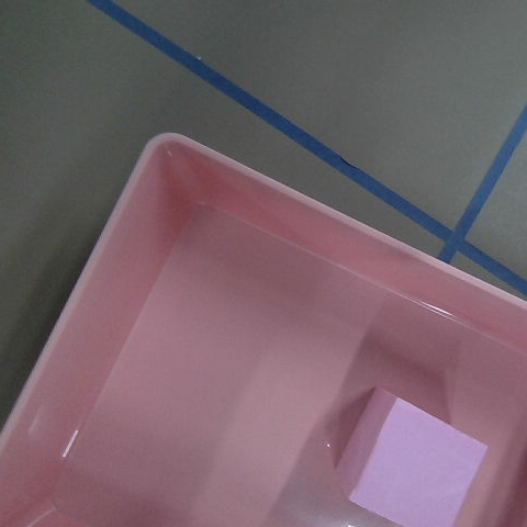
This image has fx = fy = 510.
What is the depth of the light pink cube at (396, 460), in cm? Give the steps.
Physical size ≈ 7.7 cm
Edges: (352, 438), (465, 496)
Size in the image = √((465 − 352)² + (496 − 438)²) = 127 px
Depth = focal length × physical size / size in the image = 510 × 7.7 / 127 = 30.9 cm
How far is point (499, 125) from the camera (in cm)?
38.7
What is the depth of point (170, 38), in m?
0.366
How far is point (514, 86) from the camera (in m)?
0.391
